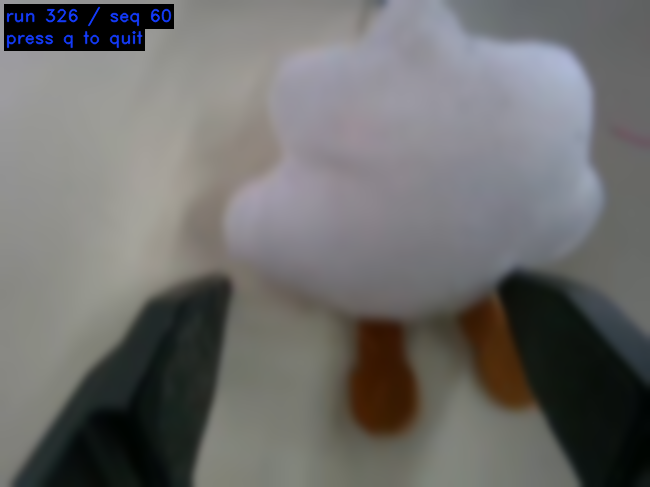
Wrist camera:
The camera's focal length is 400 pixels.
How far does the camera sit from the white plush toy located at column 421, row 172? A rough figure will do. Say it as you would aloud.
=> Eight centimetres.
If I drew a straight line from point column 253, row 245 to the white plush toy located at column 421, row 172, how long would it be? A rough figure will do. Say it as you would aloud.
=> Five centimetres.
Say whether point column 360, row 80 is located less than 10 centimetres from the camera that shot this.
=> Yes.
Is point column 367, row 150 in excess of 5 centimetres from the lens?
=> Yes.
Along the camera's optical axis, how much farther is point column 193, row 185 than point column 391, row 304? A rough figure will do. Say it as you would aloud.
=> Three centimetres.
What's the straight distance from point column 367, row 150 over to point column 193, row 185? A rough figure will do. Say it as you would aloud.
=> Seven centimetres.
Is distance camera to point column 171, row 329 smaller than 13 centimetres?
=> Yes.
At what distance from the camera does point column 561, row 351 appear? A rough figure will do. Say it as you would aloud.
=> Seven centimetres.
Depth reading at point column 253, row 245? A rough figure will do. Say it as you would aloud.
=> Ten centimetres.
